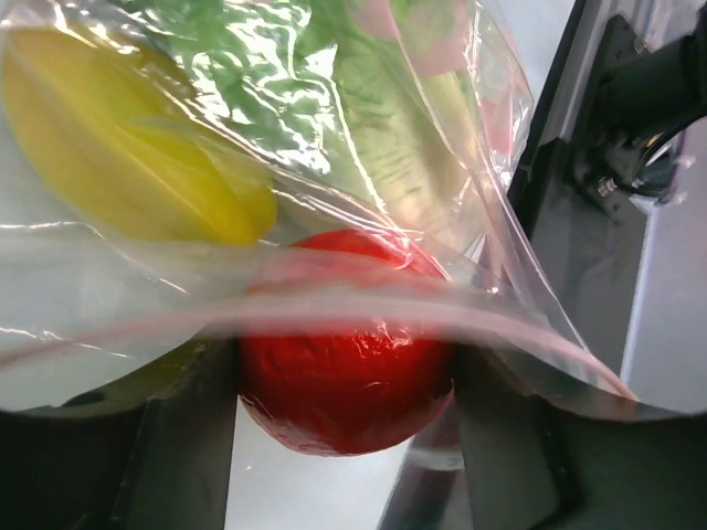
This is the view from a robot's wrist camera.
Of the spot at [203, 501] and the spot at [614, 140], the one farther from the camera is the spot at [614, 140].
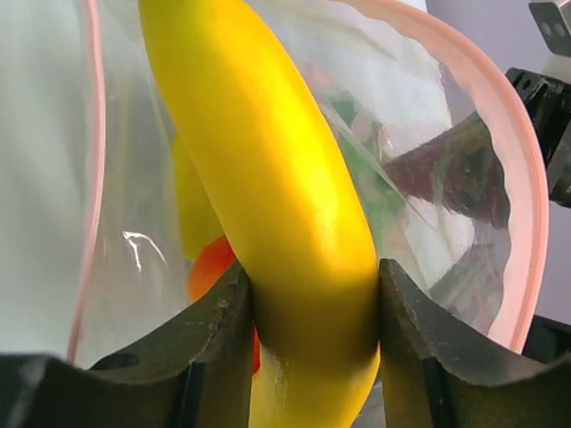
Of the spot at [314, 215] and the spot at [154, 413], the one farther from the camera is the spot at [314, 215].
